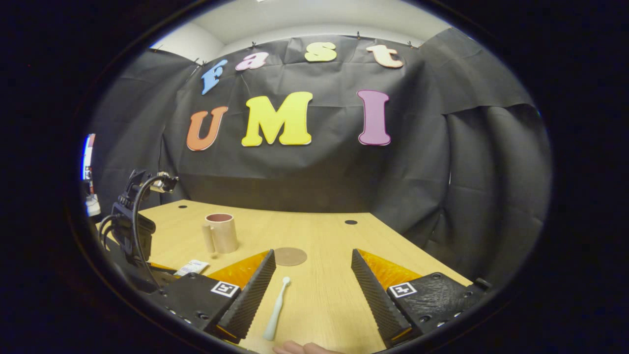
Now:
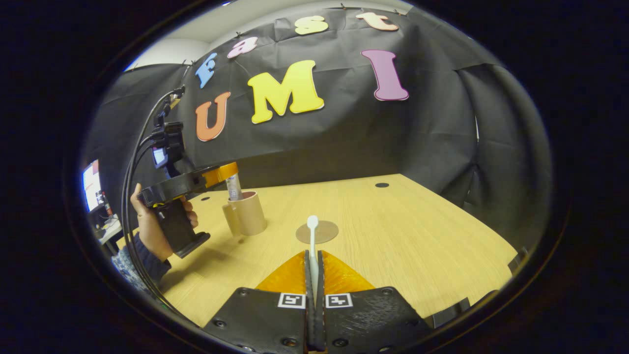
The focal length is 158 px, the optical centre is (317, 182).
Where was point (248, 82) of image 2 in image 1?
[247, 102]
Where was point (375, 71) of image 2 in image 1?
[365, 114]
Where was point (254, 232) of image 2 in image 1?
[227, 251]
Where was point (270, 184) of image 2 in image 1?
[246, 207]
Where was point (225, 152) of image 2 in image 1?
[210, 166]
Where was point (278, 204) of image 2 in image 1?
[253, 228]
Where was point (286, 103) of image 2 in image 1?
[277, 132]
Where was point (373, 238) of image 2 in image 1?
[335, 267]
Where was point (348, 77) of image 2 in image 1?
[338, 116]
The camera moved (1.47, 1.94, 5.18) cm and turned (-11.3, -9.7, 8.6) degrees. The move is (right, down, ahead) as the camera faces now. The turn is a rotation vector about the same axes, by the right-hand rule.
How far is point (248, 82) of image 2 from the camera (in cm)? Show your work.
Same point in image 1: (247, 102)
Lens distortion: too large to triangulate
Depth by eye ~ 63.0 cm
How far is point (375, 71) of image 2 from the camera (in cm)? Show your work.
Same point in image 1: (365, 114)
Lens distortion: too large to triangulate
Depth by eye ~ 45.9 cm
